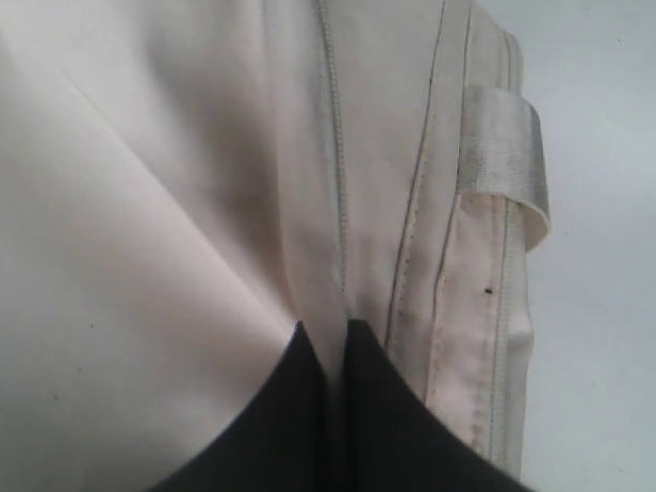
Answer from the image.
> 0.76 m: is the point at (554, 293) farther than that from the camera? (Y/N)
N.
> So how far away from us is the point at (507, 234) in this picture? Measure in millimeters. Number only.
150
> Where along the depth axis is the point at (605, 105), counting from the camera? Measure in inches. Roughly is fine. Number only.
15
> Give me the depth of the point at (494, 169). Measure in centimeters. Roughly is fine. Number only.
15
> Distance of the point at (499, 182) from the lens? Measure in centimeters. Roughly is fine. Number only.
15
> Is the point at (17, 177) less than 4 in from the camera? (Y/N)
N.
